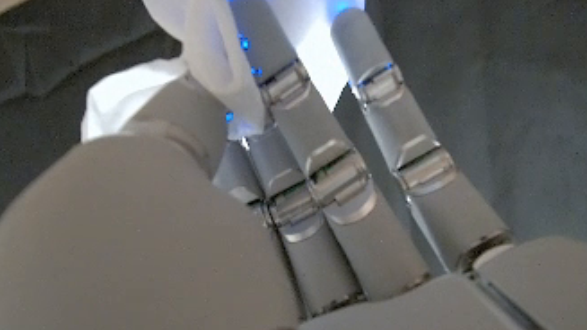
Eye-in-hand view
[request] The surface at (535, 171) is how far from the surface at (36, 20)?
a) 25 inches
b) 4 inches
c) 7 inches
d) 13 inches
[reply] a) 25 inches
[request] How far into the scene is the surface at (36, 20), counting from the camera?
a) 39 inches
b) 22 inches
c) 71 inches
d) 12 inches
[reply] b) 22 inches
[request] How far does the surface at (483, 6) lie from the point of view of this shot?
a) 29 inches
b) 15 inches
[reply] b) 15 inches
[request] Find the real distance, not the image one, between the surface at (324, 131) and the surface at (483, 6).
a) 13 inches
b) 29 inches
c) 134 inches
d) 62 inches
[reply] a) 13 inches
